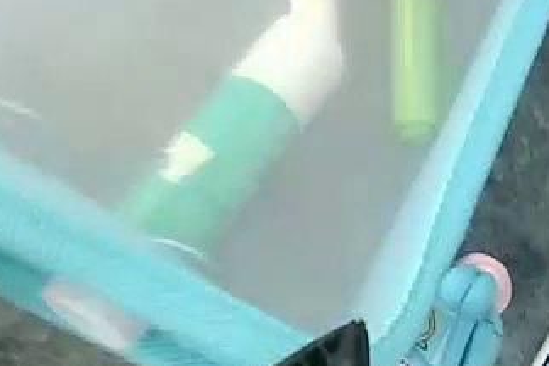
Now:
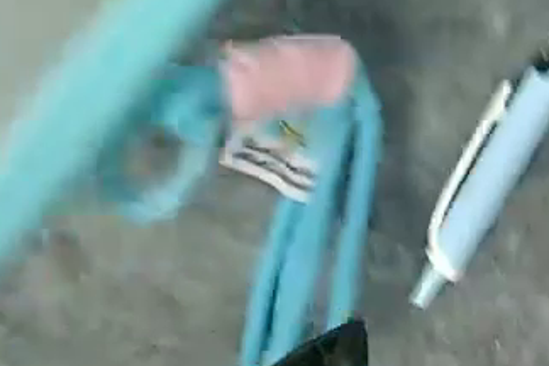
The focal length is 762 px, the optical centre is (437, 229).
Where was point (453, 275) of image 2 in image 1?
out of view
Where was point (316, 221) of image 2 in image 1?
out of view
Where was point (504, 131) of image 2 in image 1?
out of view
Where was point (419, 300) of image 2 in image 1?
out of view
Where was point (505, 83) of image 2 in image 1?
out of view
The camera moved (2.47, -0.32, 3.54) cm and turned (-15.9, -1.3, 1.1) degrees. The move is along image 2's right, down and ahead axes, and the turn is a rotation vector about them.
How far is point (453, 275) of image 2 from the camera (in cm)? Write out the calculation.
Match in image 1: out of view, so can't triangulate
Depth ≈ 19.4 cm
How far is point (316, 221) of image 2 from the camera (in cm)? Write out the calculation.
Match in image 1: out of view, so can't triangulate
Depth ≈ 18.7 cm
